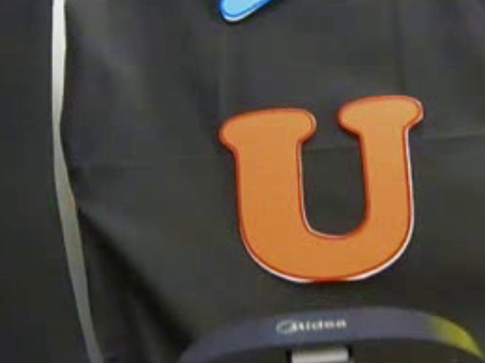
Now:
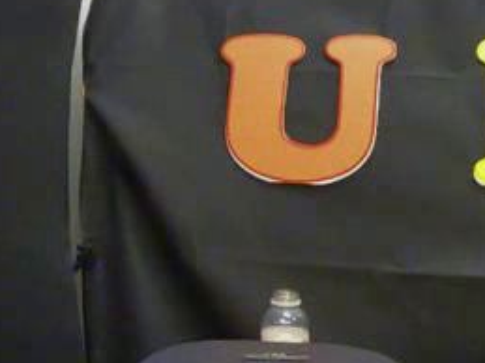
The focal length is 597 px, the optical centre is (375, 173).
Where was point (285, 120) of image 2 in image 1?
[307, 209]
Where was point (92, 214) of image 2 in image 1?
[109, 335]
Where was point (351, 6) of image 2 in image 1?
[360, 62]
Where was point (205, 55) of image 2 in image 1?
[202, 143]
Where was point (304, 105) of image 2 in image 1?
[325, 189]
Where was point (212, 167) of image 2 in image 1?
[233, 273]
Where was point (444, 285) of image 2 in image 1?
out of view
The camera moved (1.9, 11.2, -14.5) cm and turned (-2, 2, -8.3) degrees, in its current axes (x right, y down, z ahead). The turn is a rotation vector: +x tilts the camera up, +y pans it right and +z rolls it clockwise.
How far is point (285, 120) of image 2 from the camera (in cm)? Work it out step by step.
Match in image 1: (307, 209)
Lens distortion: too large to triangulate
Estimated depth ≈ 102.6 cm
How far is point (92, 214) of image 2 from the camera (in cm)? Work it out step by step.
Match in image 1: (109, 335)
Lens distortion: too large to triangulate
Estimated depth ≈ 105.0 cm
